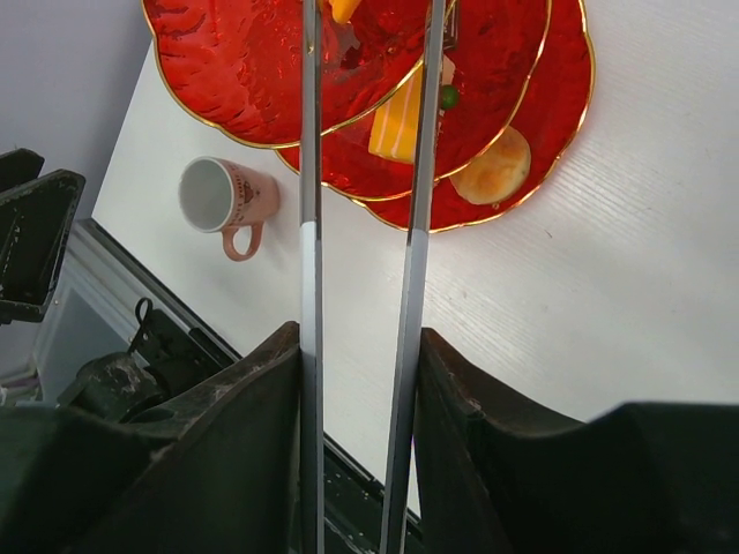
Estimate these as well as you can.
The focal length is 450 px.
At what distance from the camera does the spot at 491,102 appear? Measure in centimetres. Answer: 25.5 cm
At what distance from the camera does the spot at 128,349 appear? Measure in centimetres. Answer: 60.5 cm
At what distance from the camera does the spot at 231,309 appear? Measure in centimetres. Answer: 53.2 cm
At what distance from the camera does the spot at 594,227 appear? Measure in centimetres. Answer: 36.0 cm
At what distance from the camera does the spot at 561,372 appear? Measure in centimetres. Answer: 38.2 cm
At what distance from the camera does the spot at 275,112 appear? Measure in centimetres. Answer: 20.5 cm
